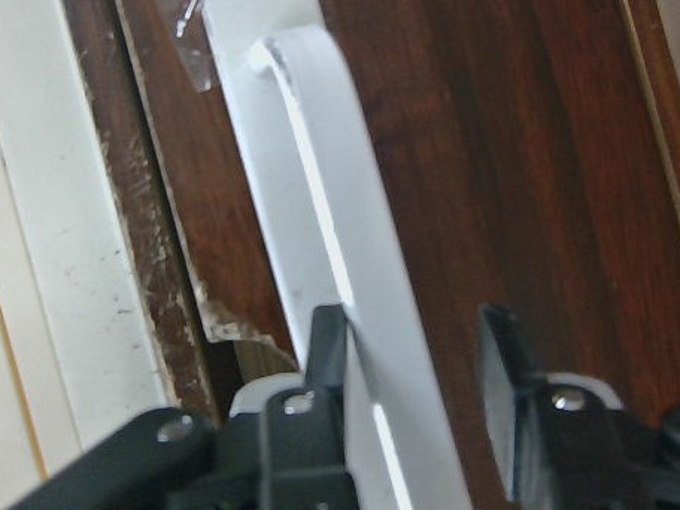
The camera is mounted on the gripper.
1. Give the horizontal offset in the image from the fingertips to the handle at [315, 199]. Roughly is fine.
Looks like 2 centimetres to the left.
